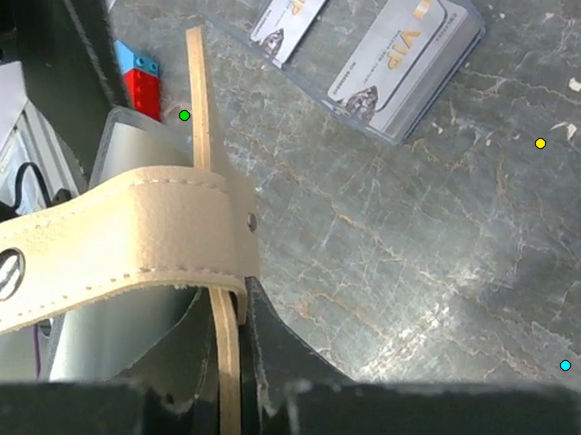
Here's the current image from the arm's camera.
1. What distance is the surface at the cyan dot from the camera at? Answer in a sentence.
The depth at the surface at the cyan dot is 0.278 metres.
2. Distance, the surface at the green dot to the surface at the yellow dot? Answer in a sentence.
distance from the surface at the green dot to the surface at the yellow dot is roughly 0.322 metres
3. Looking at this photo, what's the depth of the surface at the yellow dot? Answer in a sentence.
Along the camera's viewing axis, the surface at the yellow dot is 0.305 metres out.
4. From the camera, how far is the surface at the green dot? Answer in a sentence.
In camera coordinates, the surface at the green dot has a depth of 0.511 metres.
